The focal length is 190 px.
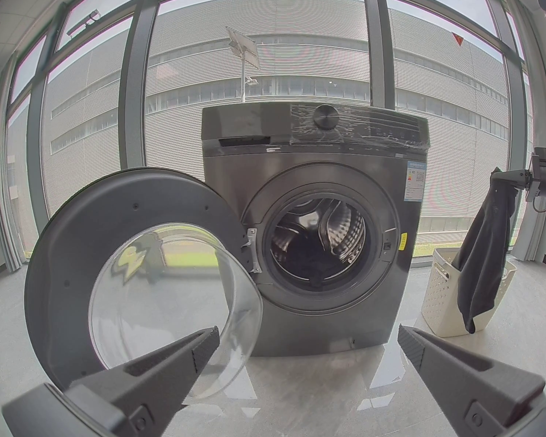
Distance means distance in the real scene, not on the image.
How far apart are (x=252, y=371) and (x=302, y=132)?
0.786 meters

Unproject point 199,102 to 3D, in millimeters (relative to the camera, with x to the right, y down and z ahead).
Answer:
(-447, -681, 1023)

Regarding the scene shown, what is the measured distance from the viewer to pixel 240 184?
462 mm

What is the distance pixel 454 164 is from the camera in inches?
37.34

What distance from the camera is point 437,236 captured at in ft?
3.659

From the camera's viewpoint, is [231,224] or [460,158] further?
[460,158]

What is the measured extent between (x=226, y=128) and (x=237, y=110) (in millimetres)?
52

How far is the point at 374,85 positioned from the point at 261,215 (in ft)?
3.336

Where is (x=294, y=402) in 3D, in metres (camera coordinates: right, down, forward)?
(0.045, 0.584, 0.448)

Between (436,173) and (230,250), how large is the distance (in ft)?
4.448

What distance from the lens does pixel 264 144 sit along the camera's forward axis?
1.414 ft

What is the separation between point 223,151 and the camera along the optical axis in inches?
17.40

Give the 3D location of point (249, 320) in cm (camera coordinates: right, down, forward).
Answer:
(-5.1, 20.2, 35.3)

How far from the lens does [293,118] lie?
16.21 inches

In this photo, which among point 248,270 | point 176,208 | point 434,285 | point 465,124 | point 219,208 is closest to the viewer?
point 176,208

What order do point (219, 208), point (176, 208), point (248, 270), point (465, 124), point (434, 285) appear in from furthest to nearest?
1. point (465, 124)
2. point (434, 285)
3. point (248, 270)
4. point (219, 208)
5. point (176, 208)

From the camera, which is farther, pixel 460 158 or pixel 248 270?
pixel 460 158

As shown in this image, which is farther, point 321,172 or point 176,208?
point 321,172

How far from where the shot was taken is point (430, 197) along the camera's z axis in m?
1.031

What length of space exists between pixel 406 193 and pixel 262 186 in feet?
1.266

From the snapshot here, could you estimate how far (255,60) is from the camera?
3.069ft

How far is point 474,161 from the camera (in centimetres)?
92.2

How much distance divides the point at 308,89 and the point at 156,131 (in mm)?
942
